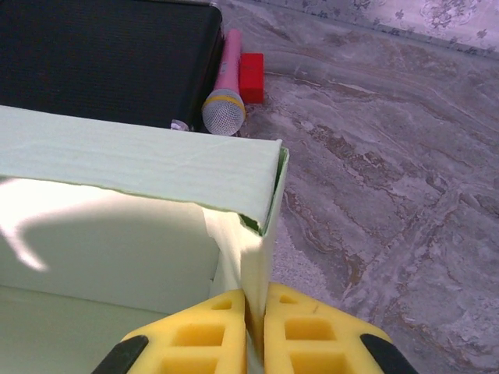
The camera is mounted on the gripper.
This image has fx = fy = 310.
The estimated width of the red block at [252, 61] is 0.030 m.
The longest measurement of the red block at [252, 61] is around 0.066 m.
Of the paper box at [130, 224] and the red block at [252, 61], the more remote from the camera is the red block.
